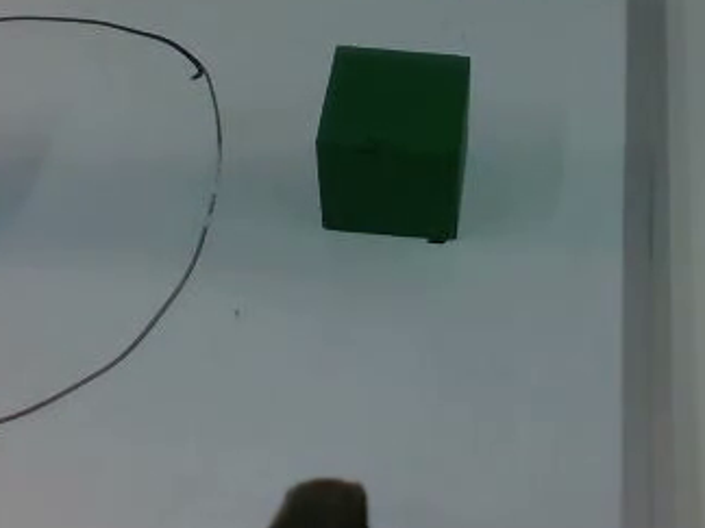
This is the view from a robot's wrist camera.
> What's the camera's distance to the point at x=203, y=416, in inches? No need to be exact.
The depth of the point at x=203, y=416 is 17 inches.
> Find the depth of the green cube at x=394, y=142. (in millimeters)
The distance between the lens and the green cube at x=394, y=142 is 448 millimeters.
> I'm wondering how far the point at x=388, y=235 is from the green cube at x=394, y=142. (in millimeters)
Taking depth into account, the green cube at x=394, y=142 and the point at x=388, y=235 are 50 millimeters apart.
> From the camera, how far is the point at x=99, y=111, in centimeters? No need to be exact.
The range from the camera to the point at x=99, y=111 is 54 centimeters.
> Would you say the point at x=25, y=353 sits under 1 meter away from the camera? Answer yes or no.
Yes
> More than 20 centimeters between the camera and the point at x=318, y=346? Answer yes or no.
Yes
